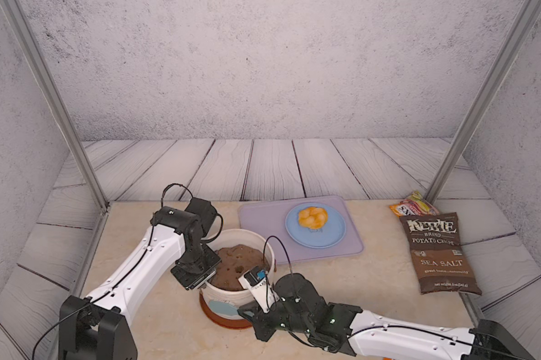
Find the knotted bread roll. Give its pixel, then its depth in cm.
(311, 217), 113.8 cm
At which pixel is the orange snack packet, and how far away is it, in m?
(414, 205), 1.173 m
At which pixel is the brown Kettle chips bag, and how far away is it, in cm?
(440, 266), 102.8 cm
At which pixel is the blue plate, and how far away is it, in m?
(311, 225), 1.132 m
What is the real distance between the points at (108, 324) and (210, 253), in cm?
34.8
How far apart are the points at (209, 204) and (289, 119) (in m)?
0.459
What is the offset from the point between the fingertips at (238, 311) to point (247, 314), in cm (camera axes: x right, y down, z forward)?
2.2, 0.4, -1.1
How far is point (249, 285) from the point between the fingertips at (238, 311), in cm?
11.3
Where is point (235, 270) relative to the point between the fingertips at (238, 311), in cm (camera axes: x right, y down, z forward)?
-0.9, -8.1, 11.9
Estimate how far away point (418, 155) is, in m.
1.129
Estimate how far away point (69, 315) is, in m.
0.462
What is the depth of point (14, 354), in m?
0.805
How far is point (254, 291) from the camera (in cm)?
71.1
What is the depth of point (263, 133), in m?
1.059
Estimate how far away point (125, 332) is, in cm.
46.9
